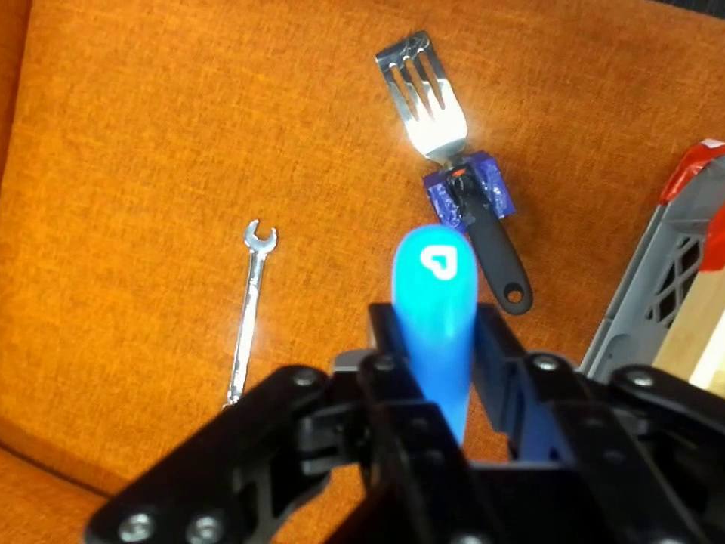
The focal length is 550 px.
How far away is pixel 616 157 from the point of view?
16.85 inches

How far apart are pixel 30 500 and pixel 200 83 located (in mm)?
379

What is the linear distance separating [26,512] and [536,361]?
0.477 m

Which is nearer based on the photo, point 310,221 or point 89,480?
point 310,221

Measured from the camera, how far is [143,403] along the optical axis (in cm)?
49.7

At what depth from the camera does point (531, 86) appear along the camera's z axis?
43.4 centimetres

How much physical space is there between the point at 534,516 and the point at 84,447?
20.87 inches

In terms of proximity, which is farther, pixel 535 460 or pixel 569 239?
pixel 569 239

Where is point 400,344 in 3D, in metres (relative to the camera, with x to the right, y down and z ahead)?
(0.010, 0.018, 0.141)

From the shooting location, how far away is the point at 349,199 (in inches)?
17.71

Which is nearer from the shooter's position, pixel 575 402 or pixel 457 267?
pixel 575 402

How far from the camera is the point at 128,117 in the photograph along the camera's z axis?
0.464 meters

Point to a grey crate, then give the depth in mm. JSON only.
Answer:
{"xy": [638, 302], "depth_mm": 410}

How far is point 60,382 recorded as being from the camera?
50.6 cm

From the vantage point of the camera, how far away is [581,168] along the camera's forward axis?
43.1 centimetres

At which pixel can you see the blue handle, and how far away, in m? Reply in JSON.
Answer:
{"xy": [435, 279], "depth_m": 0.146}

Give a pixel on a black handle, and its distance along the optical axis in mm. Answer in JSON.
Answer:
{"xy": [494, 253], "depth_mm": 383}

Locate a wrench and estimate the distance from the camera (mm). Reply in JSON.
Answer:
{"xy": [247, 317], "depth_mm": 470}

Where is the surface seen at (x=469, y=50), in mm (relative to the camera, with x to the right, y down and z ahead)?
(83, -173, 437)

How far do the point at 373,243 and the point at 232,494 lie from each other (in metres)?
0.368

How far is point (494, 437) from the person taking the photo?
0.457 m
